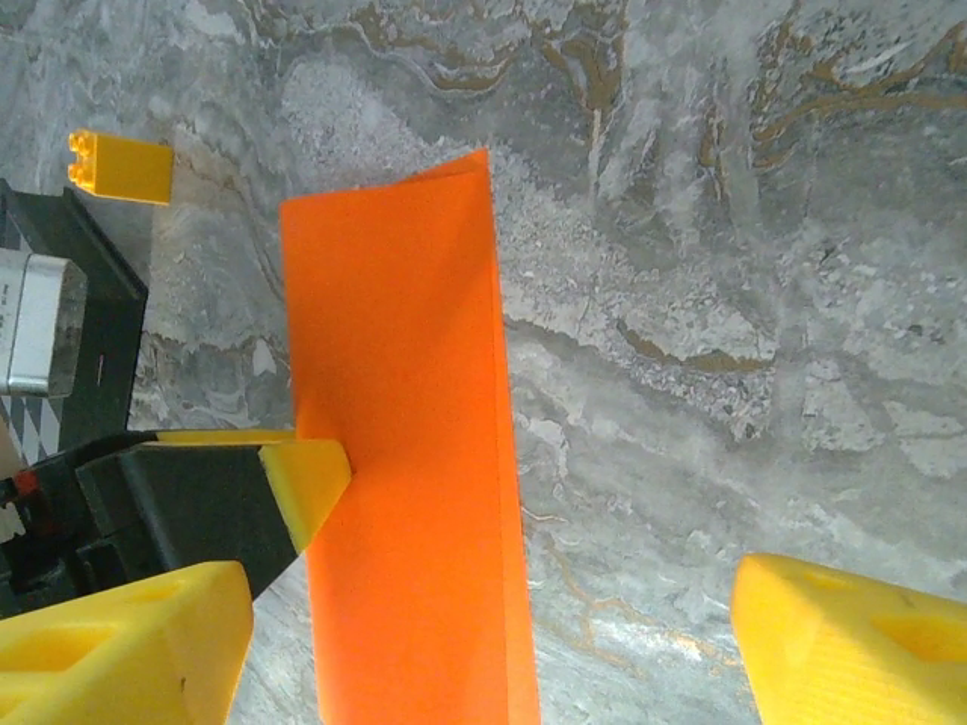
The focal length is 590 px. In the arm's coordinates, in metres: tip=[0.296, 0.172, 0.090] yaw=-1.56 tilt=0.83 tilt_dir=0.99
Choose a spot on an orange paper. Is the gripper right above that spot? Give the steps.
Orange paper: pixel (417, 573)
Spot straight below the gripper: (688, 496)
Error right in the image ≈ -0.097 m
Error up in the image ≈ -0.041 m
Image right, in the arm's axes = (cos(yaw), sin(yaw)) = (cos(-1.56), sin(-1.56)) = (0.011, -1.000)
Image up, in the arm's axes = (-sin(yaw), cos(yaw)) = (1.000, 0.011)
Move = error right × image right + error up × image up = -0.097 × (0.011, -1.000) + (-0.041) × (1.000, 0.011) = (-0.042, 0.097) m
New position = tip + move = (0.296, 0.172) + (-0.042, 0.097) = (0.254, 0.269) m
Distance to move = √((-0.042)² + 0.097²) = 0.106 m
Lined up (within 0.02 m)? 0.106 ≥ 0.02, so no
